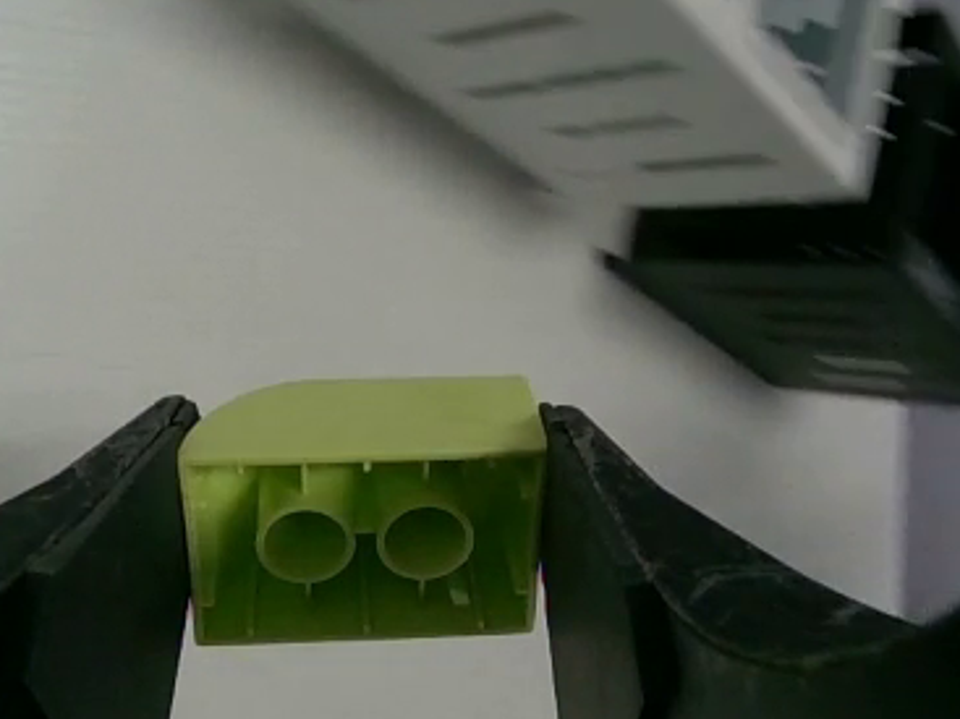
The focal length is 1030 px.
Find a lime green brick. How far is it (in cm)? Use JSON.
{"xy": [359, 508], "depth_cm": 13.4}
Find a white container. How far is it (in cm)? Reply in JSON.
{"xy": [650, 50], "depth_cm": 28.7}
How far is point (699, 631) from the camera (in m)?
0.069
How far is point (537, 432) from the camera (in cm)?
13.8
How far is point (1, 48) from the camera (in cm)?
26.4
